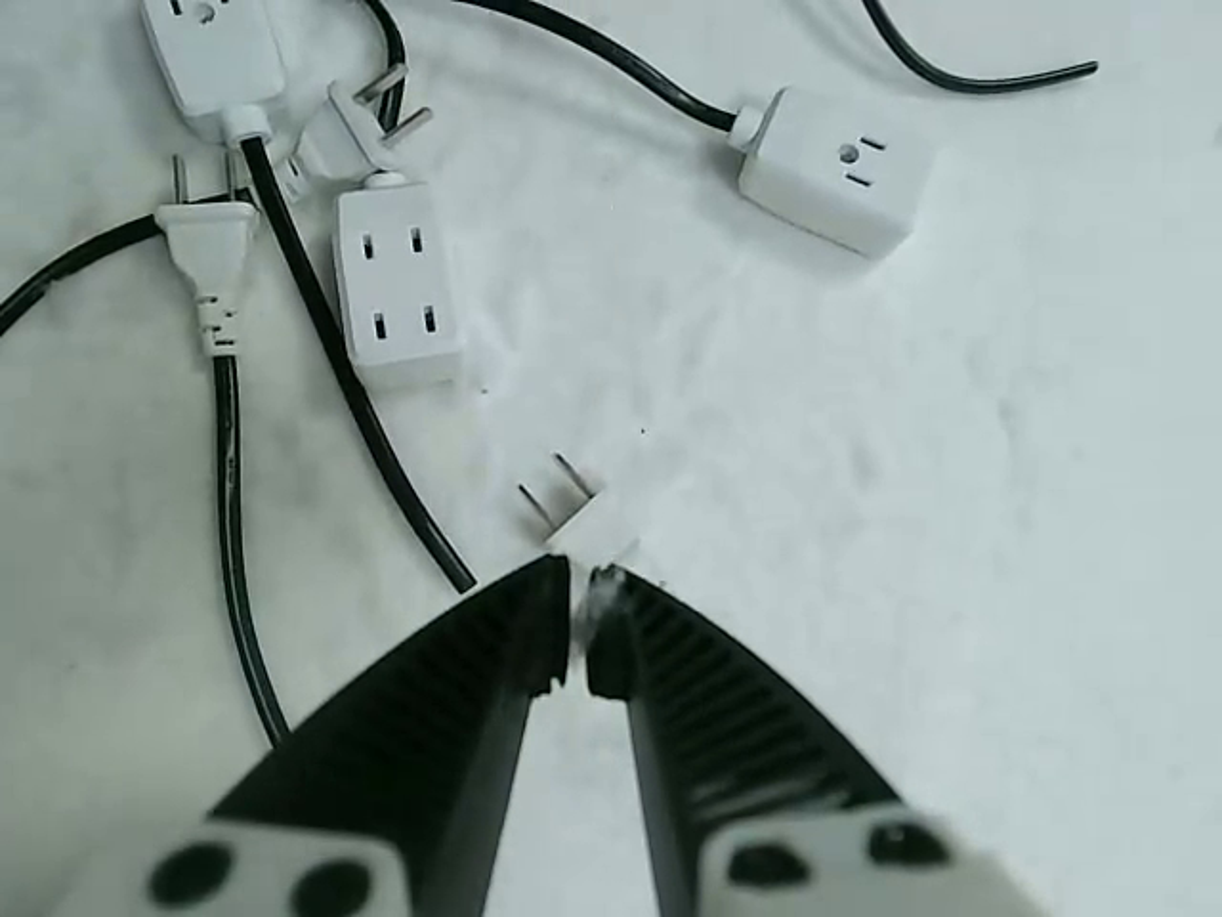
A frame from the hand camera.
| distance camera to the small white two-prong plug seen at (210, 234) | 22.5 cm. |
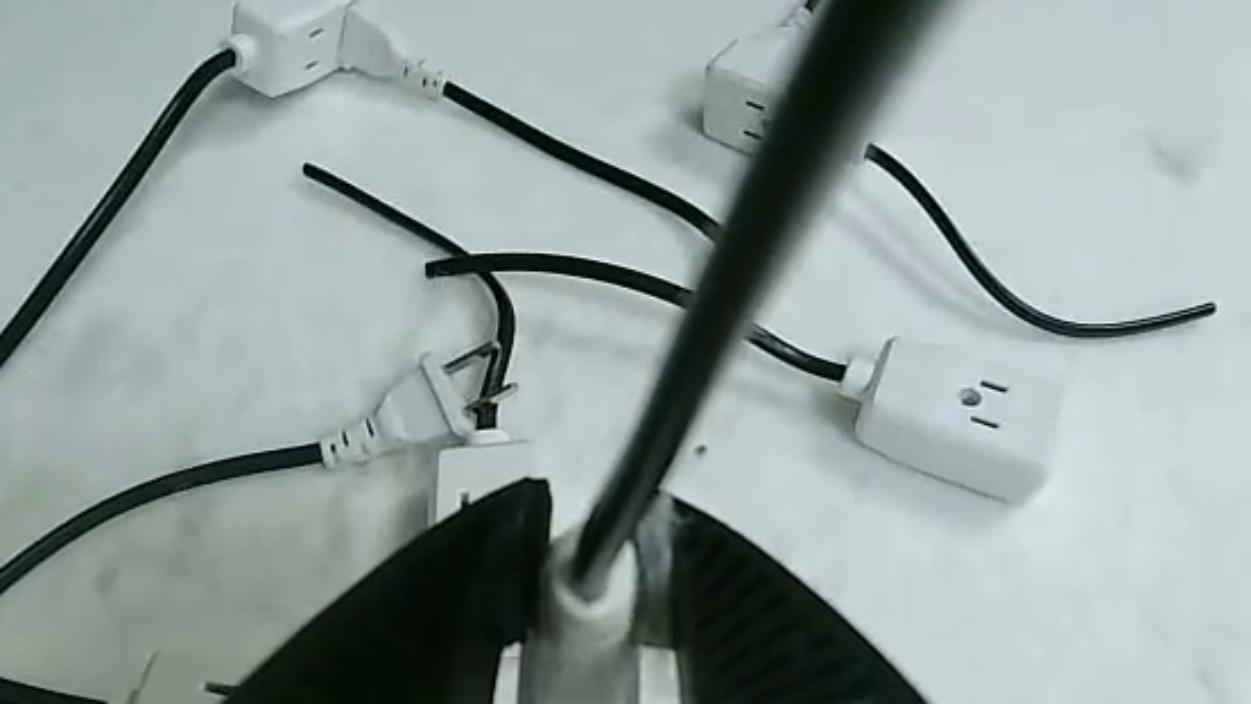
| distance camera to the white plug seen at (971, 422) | 26.0 cm. |
